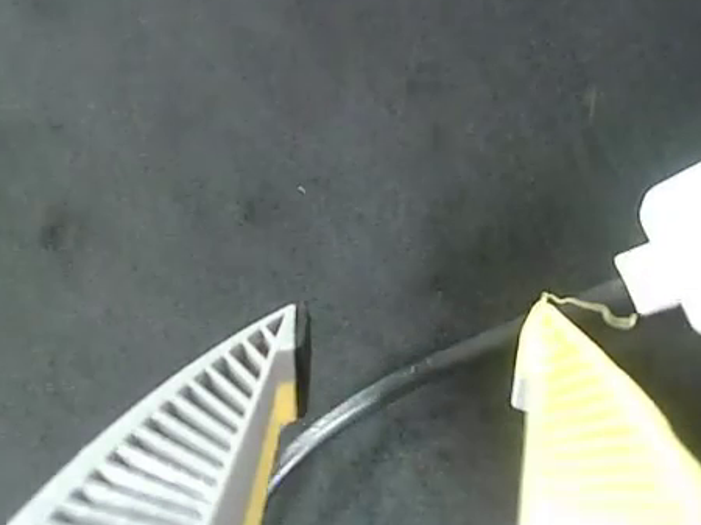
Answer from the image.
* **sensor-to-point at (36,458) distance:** 22.7 cm
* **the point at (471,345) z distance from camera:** 16.6 cm
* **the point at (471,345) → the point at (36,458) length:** 14.8 cm
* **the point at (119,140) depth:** 22.7 cm
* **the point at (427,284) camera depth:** 17.2 cm
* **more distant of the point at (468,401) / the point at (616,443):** the point at (468,401)
